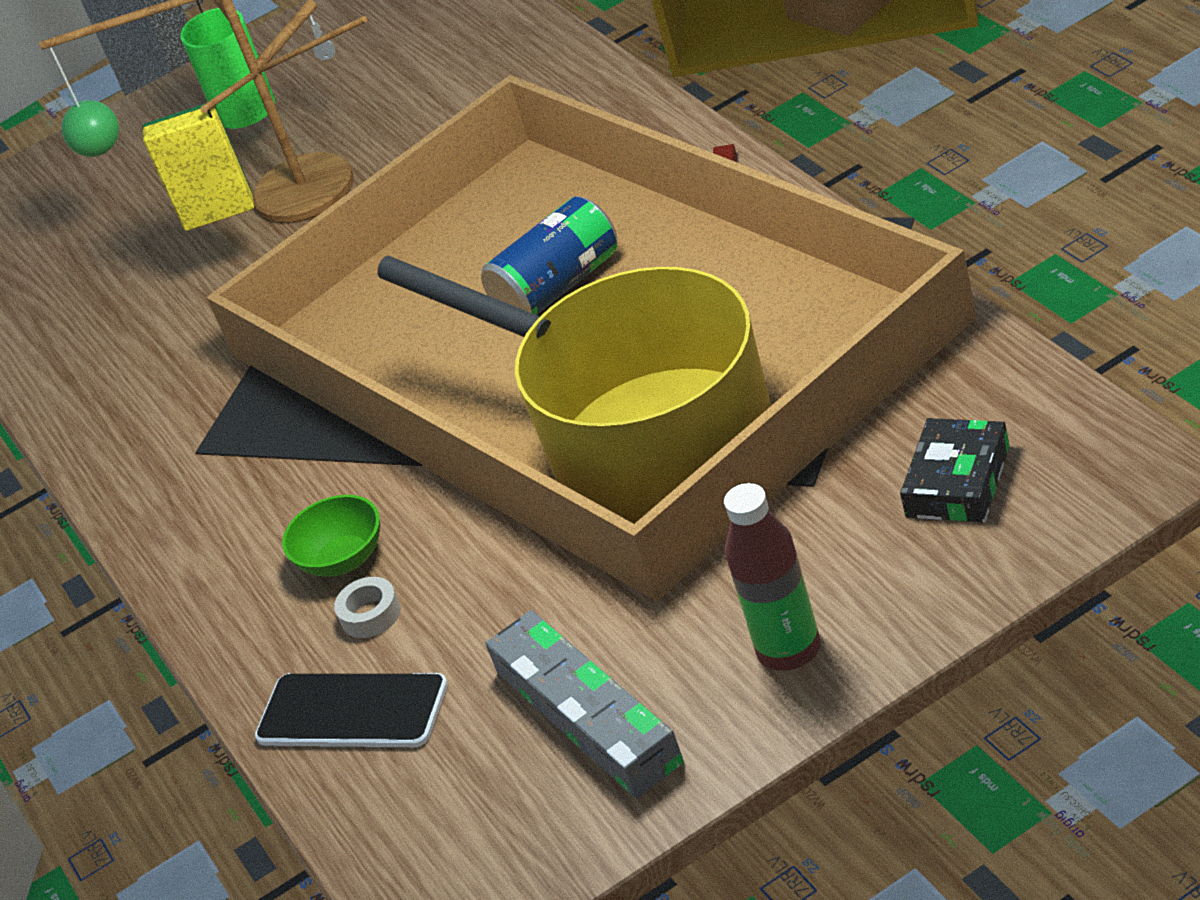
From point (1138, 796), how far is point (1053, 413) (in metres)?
0.910

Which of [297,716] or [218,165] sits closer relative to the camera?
[297,716]

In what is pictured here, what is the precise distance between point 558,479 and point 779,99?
81.30 inches

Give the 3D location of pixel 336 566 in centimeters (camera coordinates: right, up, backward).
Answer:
(-22.0, -9.7, -197.7)

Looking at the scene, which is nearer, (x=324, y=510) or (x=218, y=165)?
(x=324, y=510)

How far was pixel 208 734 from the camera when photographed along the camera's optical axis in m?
3.162

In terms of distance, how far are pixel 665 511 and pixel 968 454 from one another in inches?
9.75

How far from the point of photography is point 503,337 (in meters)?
2.195

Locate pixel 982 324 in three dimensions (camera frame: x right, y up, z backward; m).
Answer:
(0.330, 0.108, -2.041)

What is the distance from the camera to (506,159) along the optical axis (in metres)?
2.415

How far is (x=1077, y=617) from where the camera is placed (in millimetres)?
2925

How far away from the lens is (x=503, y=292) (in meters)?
2.180

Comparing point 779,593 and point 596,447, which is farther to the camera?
point 596,447

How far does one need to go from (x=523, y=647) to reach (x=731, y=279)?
1.611 ft

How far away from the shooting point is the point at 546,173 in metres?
2.378

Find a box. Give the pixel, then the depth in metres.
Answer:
(585, 703), 1.776 metres

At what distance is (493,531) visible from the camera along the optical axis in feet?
6.571

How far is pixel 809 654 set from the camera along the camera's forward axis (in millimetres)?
1798

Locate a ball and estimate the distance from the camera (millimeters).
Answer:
[90,128], 2355 millimeters
